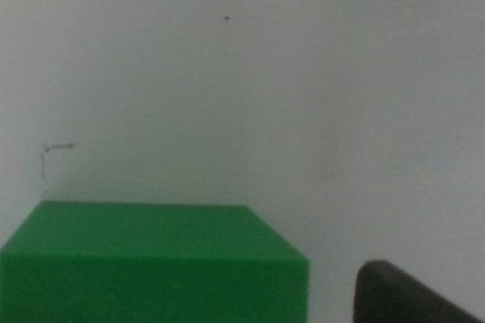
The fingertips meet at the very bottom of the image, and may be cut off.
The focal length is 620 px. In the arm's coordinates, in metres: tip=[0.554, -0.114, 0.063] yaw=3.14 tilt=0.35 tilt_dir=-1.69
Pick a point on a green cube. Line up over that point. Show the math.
Green cube: at (153, 292)
Going straight down, the gripper lands at: (177, 312)
Offset right in the picture ≈ -0.005 m
Offset up in the picture ≈ 0.006 m
Picture right, in the arm's axes = (cos(yaw), sin(yaw)) = (cos(3.14), sin(3.14)) = (-1.000, 0.002)
Picture up, in the arm's axes = (-sin(yaw), cos(yaw)) = (-0.002, -1.000)
Move = offset right * picture right + offset up * picture up = -0.005 * (-1.000, 0.002) + 0.006 * (-0.002, -1.000) = (0.005, -0.006) m
Goal = tip + move = (0.554, -0.114) + (0.005, -0.006) = (0.559, -0.120) m
Length of the move = sqrt(0.005^2 + (-0.006)^2) = 0.008 m
Lined up before the move (within 0.02 m)? 0.008 < 0.02, so yes
